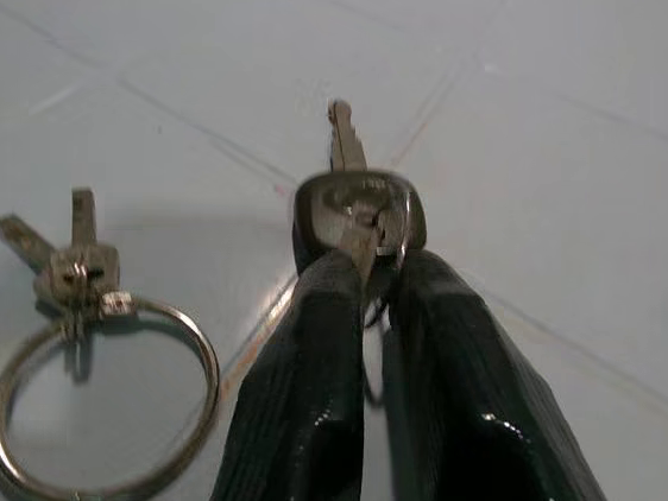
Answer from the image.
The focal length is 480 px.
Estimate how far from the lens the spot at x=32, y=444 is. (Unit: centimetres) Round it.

9 cm

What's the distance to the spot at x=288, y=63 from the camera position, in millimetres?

178 mm

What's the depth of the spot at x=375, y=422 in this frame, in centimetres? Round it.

9 cm

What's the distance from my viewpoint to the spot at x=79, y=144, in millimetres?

141 mm

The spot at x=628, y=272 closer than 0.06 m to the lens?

No

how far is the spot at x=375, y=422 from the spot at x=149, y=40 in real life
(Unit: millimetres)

165 mm

